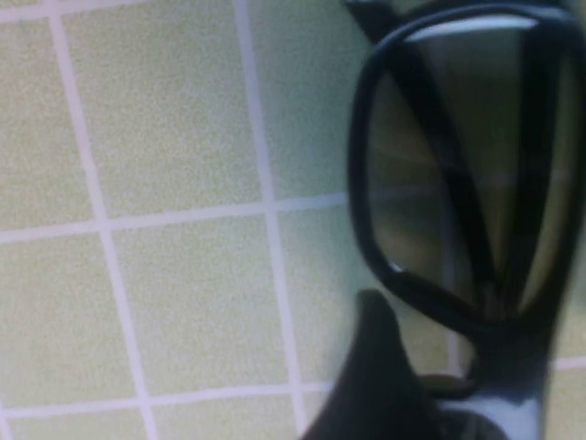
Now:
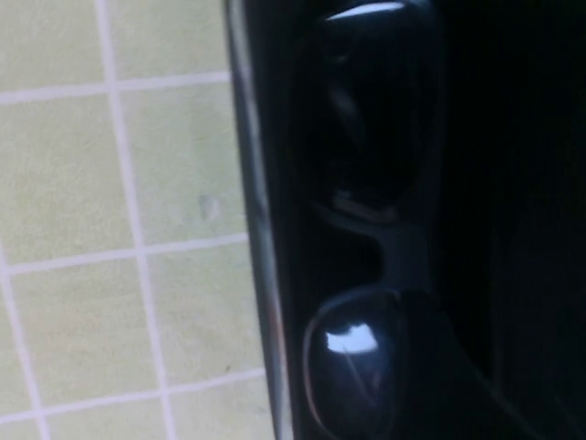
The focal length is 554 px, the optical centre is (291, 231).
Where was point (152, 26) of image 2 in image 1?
out of view
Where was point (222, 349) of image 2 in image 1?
out of view
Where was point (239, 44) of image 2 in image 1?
out of view
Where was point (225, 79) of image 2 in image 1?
out of view
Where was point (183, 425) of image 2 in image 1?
out of view
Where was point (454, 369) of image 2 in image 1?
on the gripper
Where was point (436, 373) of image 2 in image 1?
on the gripper
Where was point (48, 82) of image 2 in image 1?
out of view
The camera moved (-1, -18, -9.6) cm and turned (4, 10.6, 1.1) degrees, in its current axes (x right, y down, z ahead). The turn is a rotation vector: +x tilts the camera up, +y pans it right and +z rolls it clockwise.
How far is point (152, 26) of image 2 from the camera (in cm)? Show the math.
Match in image 1: out of view, so can't triangulate
Estimated depth ~ 15.0 cm
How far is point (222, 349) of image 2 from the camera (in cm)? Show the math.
Match in image 1: out of view, so can't triangulate
Estimated depth ~ 17.9 cm
